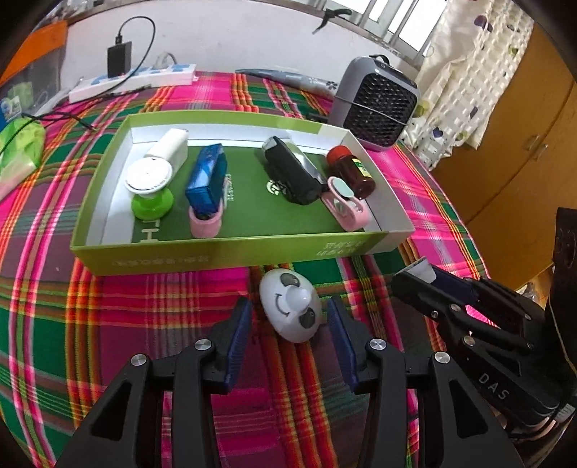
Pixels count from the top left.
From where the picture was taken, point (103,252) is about 0.085 m away.
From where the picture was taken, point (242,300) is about 0.110 m away.
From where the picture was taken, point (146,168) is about 0.116 m away.
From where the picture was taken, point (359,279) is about 0.163 m away.
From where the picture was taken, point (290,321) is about 0.111 m away.
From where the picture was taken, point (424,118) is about 0.489 m away.
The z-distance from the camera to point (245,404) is 0.096 m.
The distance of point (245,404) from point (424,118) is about 0.743 m.
